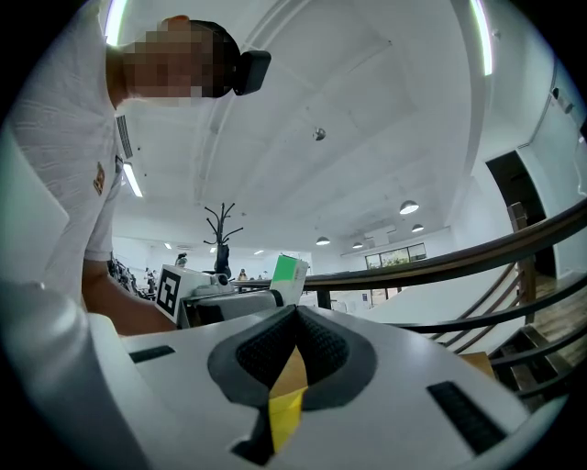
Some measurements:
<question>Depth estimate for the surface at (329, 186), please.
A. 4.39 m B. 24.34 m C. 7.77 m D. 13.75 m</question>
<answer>A</answer>
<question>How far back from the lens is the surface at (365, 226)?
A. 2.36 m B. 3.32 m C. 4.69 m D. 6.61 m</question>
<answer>D</answer>
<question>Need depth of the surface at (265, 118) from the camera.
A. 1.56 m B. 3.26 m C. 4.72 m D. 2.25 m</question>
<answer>D</answer>
